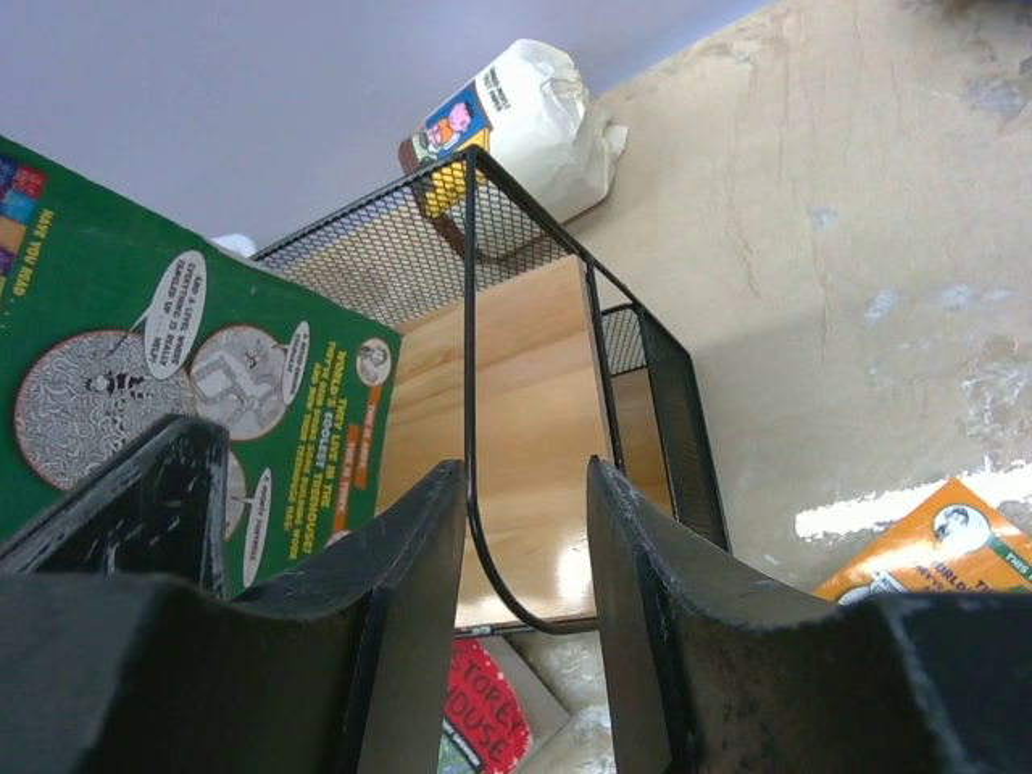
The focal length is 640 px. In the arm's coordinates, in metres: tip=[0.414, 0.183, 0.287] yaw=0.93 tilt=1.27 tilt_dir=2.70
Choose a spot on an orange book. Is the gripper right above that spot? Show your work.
Orange book: pixel (955, 544)
Where the gripper would land: (771, 560)
Error right in the image ≈ 0.091 m
Error up in the image ≈ 0.002 m
Image right, in the arm's axes = (cos(yaw), sin(yaw)) = (cos(0.93), sin(0.93)) = (0.598, 0.802)
Image up, in the arm's axes = (-sin(yaw), cos(yaw)) = (-0.802, 0.598)
Move = error right · image right + error up · image up = 0.091 · (0.598, 0.802) + 0.002 · (-0.802, 0.598) = (0.053, 0.074) m
New position = tip + move = (0.414, 0.183) + (0.053, 0.074) = (0.467, 0.257) m
Length of the move = √(0.053² + 0.074²) = 0.091 m
Lined up (within 0.02 m)? 0.091 ≥ 0.02, so no
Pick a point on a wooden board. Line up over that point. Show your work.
Wooden board: pixel (542, 428)
Where the gripper would land: (771, 560)
Error right in the image ≈ -0.051 m
Error up in the image ≈ 0.043 m
Image right, in the arm's axes = (cos(yaw), sin(yaw)) = (cos(0.93), sin(0.93)) = (0.598, 0.802)
Image up, in the arm's axes = (-sin(yaw), cos(yaw)) = (-0.802, 0.598)
Move = error right · image right + error up · image up = -0.051 · (0.598, 0.802) + 0.043 · (-0.802, 0.598) = (-0.065, -0.015) m
New position = tip + move = (0.414, 0.183) + (-0.065, -0.015) = (0.349, 0.168) m
Length of the move = √((-0.065)² + (-0.015)²) = 0.067 m
Lined up before the move (within 0.02 m)? 0.067 ≥ 0.02, so no
